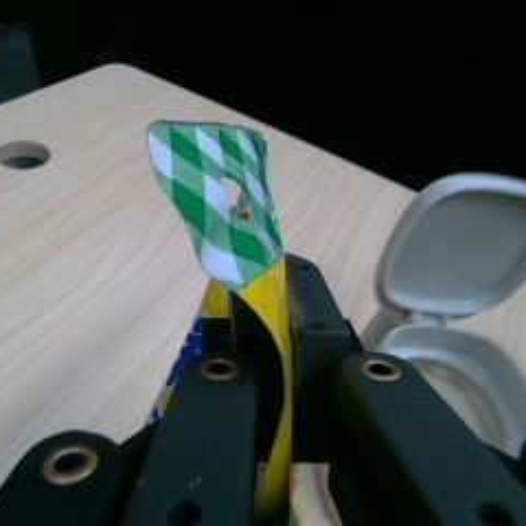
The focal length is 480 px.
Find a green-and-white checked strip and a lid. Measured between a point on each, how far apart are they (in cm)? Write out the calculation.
Green-and-white checked strip: pixel (226, 246), depth ~ 7.6 cm
Lid: pixel (478, 231), depth ~ 22.1 cm
Difference in the image plane ~ 11.7 cm
Depth difference = 22.1 - 7.6 = 14.5 cm
Total distance = sqrt(difference in the image plane**2 + depth difference**2) = sqrt(11.7**2 + 14.5**2) = 18.6 cm
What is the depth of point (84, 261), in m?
0.37
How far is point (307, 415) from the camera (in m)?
0.08
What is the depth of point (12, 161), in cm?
44.5
